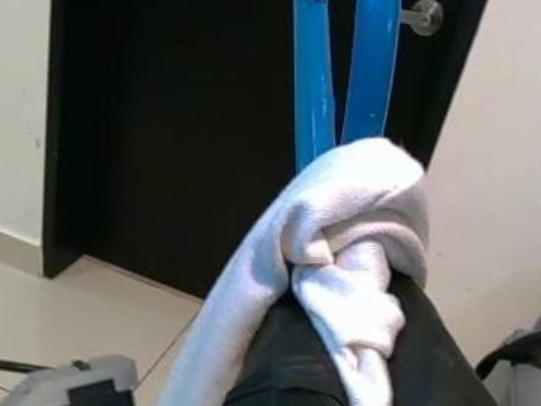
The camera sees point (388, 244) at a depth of 3.2 inches.
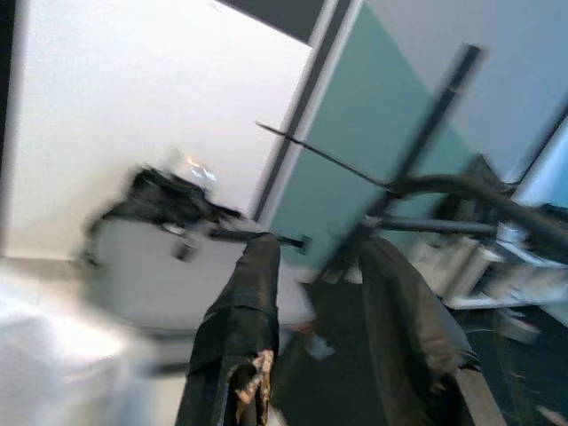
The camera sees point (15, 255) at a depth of 42.9 inches.
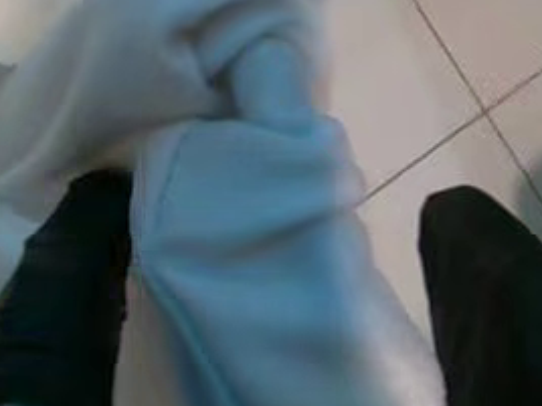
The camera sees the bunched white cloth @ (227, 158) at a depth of 3.5 inches.
